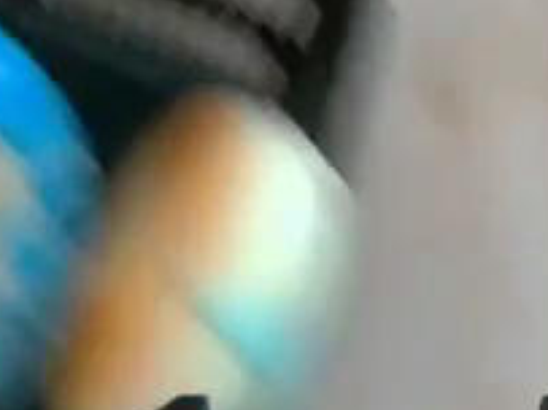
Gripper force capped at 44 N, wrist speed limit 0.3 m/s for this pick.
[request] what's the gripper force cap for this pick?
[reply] 44 N
[request] Along the viewing direction, how far away is the spot near column 203, row 292? A rough figure will do.
[reply] 0.16 m
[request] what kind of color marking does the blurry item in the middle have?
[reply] orange, whitish and turquoise patches
[request] Straight-line distance, the spot near column 203, row 292 to the surface at column 195, row 25? A rough figure will do.
[reply] 0.12 m
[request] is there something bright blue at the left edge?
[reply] yes, there is
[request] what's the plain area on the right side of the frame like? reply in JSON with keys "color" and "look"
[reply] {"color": "pale pinkish grey", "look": "smooth and blurry"}
[request] Compared with the surface at column 4, row 357, is the surface at column 271, row 28 farther from the camera? Reply YES or NO.
[reply] YES
